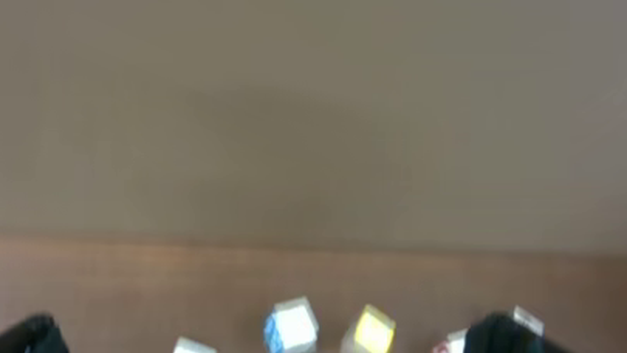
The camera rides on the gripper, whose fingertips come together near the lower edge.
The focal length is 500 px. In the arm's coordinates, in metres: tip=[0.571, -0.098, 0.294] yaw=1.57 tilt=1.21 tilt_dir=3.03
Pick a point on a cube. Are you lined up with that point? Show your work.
Cube: pixel (291, 322)
Where the gripper would land, going straight down: below the image
Offset right in the image ≈ 0.099 m
Offset up in the image ≈ 0.137 m
Image right, in the arm's axes = (cos(yaw), sin(yaw)) = (cos(1.57), sin(1.57)) = (0.001, 1.000)
Image up, in the arm's axes = (-sin(yaw), cos(yaw)) = (-1.000, 0.001)
Move = offset right × image right + offset up × image up = 0.099 × (0.001, 1.000) + 0.137 × (-1.000, 0.001) = (-0.137, 0.099) m
Target = tip + move = (0.571, -0.098) + (-0.137, 0.099) = (0.434, 0.001) m
Distance to move = √((-0.137)² + 0.099²) = 0.169 m
Lined up (within 0.02 m)? 0.169 ≥ 0.02, so no
